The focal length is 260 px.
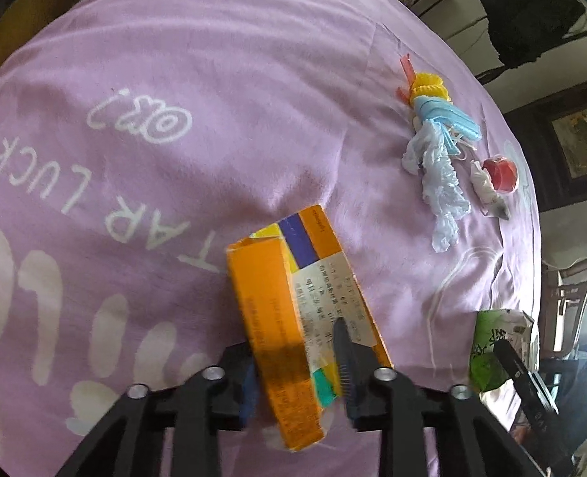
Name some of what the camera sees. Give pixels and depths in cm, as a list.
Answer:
- purple cloth (173,164): 11.4 cm
- orange medicine box (295,311): 9.2 cm

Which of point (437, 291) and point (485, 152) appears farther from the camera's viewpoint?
point (485, 152)

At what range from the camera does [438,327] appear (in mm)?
170

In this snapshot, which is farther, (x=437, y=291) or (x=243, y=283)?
(x=437, y=291)

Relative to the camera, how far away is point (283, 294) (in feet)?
0.296

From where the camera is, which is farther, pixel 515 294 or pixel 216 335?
pixel 515 294

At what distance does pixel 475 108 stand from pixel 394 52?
0.628ft

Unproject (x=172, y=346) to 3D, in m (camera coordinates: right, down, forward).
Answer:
(-0.055, 0.047, 0.100)

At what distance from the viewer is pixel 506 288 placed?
0.786 ft

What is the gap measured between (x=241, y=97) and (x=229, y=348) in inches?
5.33

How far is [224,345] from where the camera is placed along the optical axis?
0.110 metres

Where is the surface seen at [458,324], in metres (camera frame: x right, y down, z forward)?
(0.144, 0.073, 0.183)

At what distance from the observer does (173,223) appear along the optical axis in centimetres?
11.1

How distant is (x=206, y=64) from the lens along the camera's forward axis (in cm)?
13.0

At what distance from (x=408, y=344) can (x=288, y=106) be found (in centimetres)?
17.7

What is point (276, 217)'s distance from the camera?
132 mm

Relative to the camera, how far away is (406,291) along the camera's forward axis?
160 millimetres

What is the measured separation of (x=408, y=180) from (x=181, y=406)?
19.7 centimetres
